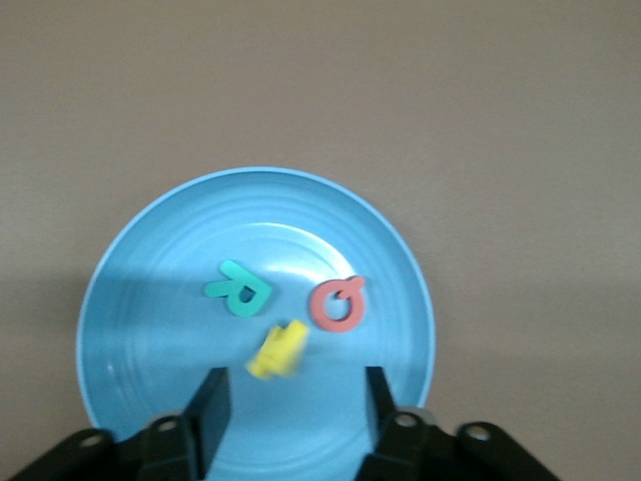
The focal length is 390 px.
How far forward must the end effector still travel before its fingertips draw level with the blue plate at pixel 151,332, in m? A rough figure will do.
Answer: ~0.07 metres
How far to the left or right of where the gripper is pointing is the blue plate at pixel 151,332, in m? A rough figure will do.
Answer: left by 0.09 metres
